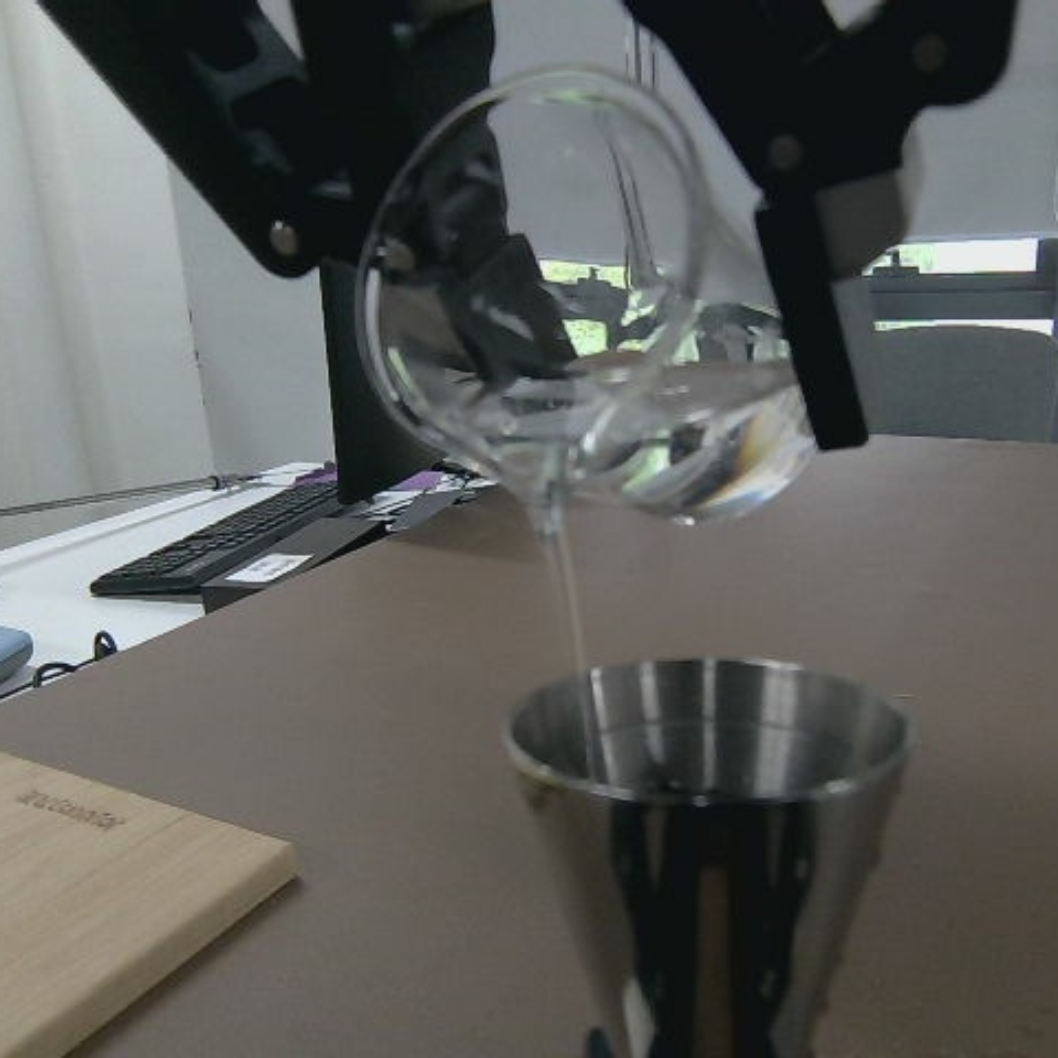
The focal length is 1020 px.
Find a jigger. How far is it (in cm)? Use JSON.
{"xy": [721, 913], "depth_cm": 10.5}
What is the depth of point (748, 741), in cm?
13.8
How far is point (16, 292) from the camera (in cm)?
235.7
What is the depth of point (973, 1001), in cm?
36.3
